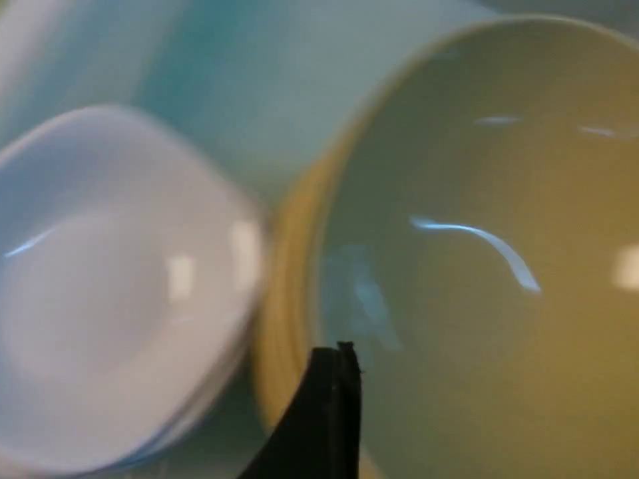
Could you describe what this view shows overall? It is a blurry close-up of two stacks of shiny dishes side by side, white ones on the left and larger yellowish ones on the right. A dark gripper tip pokes in from the bottom edge. Bright reflections show on the glossy surfaces.
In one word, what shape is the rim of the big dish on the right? Round
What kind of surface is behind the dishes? A pale blue-green surface
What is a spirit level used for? It is used to check whether a surface is perfectly horizontal or vertical.
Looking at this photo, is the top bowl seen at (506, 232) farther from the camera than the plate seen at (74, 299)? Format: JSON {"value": true}
